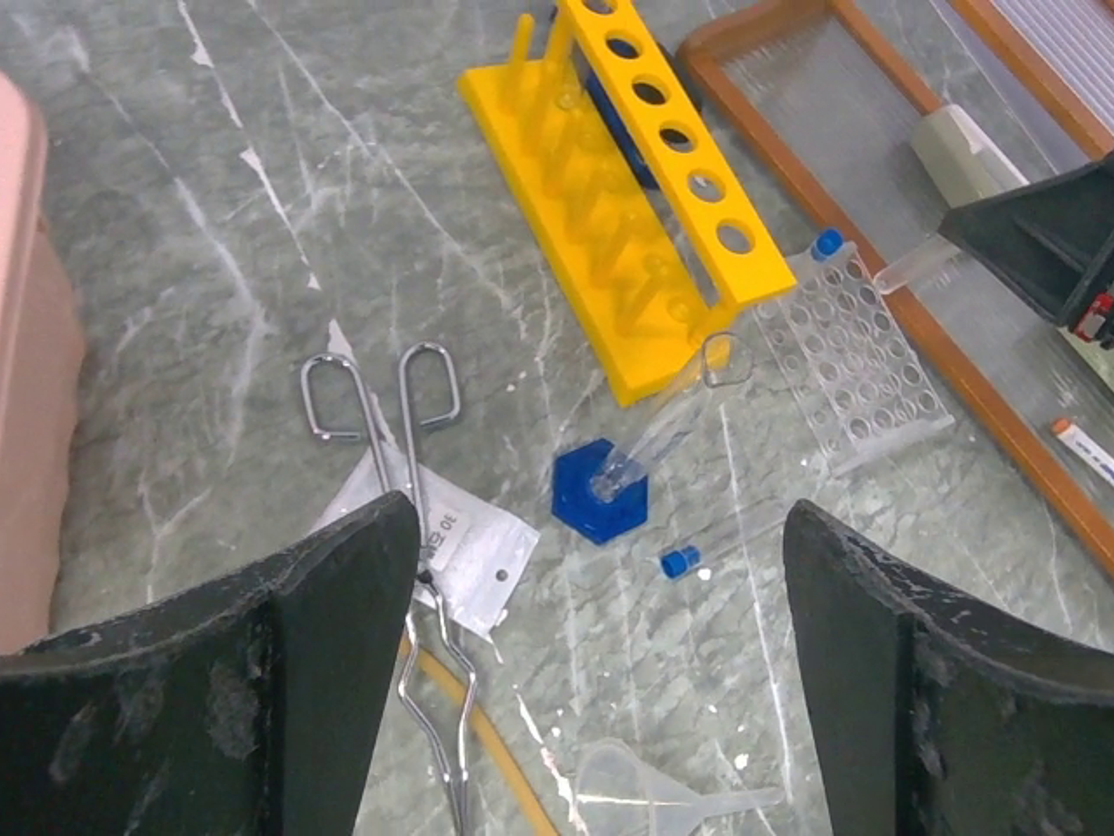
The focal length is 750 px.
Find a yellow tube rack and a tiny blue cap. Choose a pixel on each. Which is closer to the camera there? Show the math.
Yellow tube rack: at (531, 112), depth ≈ 46.0 cm
Tiny blue cap: at (679, 558), depth ≈ 39.3 cm
Compare the depths: 39.3 < 46.0
Closer to the camera: tiny blue cap
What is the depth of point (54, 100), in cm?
38.8
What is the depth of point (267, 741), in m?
0.087
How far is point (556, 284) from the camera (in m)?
0.443
